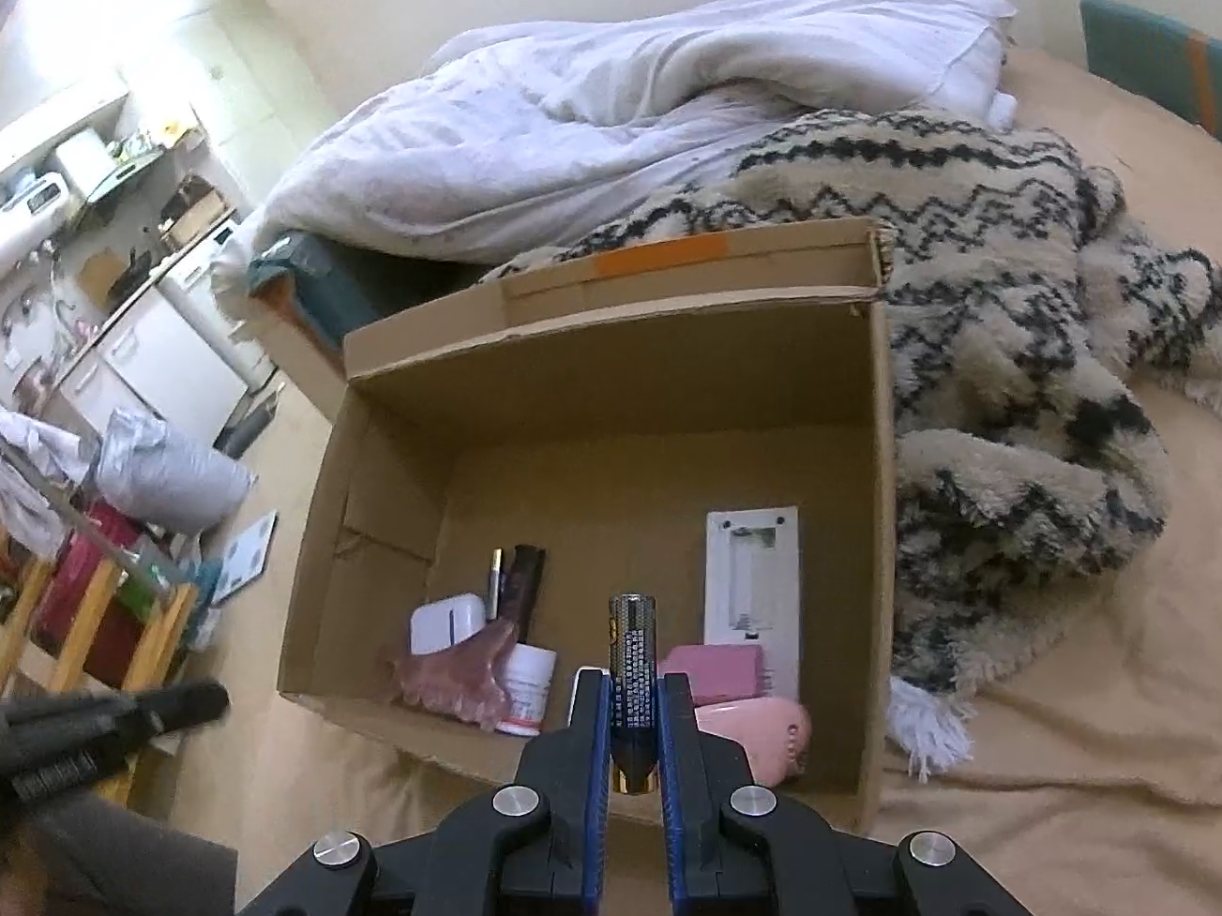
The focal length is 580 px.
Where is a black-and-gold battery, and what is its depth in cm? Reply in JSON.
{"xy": [632, 646], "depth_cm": 12.3}
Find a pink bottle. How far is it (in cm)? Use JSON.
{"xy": [715, 674], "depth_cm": 23.9}
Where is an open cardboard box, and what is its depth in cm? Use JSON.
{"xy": [883, 552], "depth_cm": 16.2}
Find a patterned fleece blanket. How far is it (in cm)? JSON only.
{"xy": [1042, 365], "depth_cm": 21.4}
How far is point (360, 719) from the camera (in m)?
0.25
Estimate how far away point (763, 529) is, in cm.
26.6
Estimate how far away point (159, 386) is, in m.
1.85
